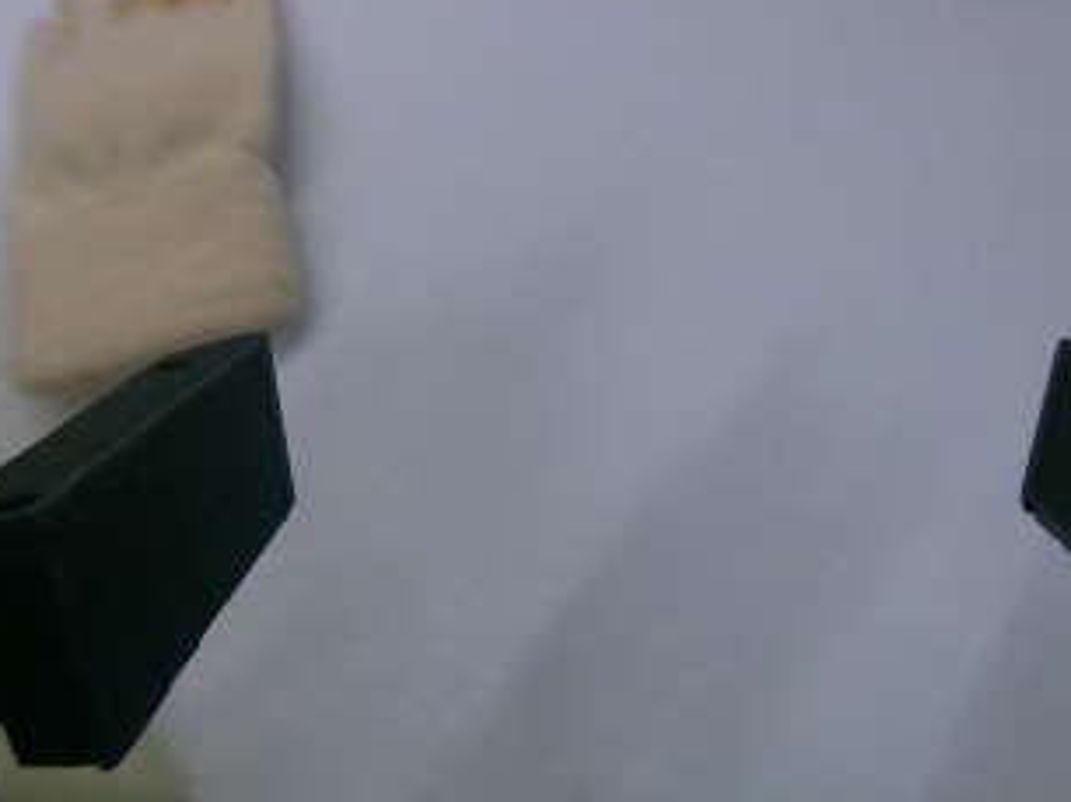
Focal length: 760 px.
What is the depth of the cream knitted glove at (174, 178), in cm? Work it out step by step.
Physical span: about 7.4 cm
Edge pixels: (8, 178), (278, 178)
Apparent span = 278 - 8 = 270 px
Distance = focal length * physical span / apparent span = 760 * 7.4 / 270 = 20.8 cm
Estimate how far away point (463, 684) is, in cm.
15.4
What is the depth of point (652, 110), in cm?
22.8
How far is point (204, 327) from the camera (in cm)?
18.5
